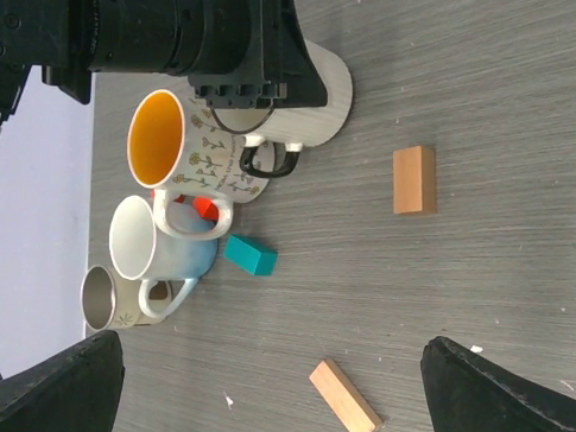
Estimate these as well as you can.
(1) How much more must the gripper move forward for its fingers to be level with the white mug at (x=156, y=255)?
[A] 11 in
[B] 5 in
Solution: [A]
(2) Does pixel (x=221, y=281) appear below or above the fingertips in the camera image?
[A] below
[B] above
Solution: [B]
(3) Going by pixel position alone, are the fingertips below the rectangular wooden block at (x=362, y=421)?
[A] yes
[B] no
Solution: [B]
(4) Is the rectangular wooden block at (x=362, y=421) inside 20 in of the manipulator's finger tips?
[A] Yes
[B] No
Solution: [A]
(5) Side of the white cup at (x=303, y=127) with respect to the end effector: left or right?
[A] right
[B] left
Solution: [A]
